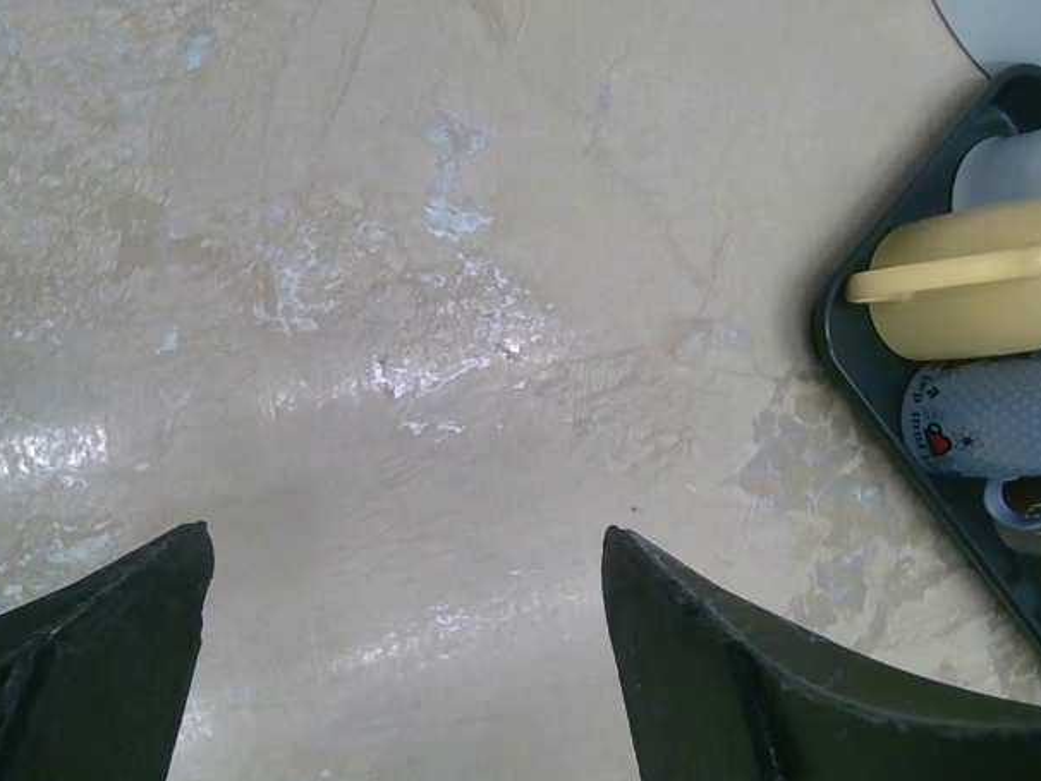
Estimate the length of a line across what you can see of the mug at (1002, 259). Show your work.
Real span ≈ 7.2 cm
Opposite edges: (992, 207), (1020, 350)
Span in pixels = √((1020 - 992)² + (350 - 207)²) = 146 px
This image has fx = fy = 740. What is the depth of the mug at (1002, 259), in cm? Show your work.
Depth = focal length × real span / span in pixels = 740 × 7.2 / 146 = 36.5 cm
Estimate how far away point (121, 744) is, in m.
0.105
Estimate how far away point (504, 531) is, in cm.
34.5
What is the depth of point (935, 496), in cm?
40.2
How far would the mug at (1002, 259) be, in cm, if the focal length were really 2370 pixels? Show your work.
Depth = focal length × real span / span in pixels = 2370 × 7.2 / 146 = 116.9 cm
